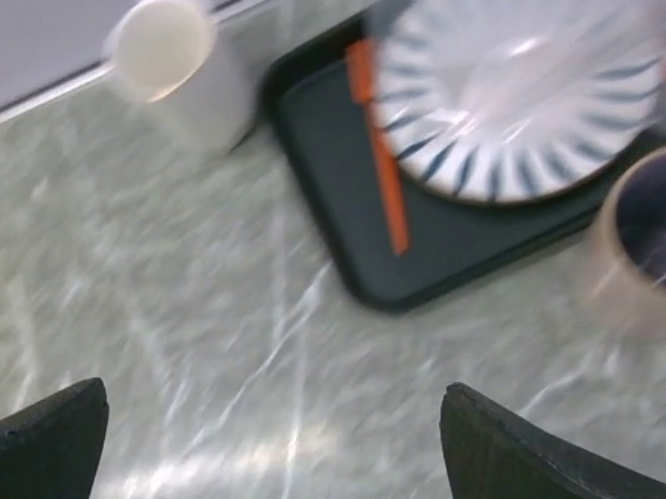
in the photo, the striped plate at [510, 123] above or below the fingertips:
Above.
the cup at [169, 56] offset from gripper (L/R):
Left 0.088 meters.
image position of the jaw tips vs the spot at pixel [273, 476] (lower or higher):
Higher.
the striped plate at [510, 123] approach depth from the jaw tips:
0.314 meters.
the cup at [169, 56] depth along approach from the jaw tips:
0.353 meters.
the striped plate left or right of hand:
Right.
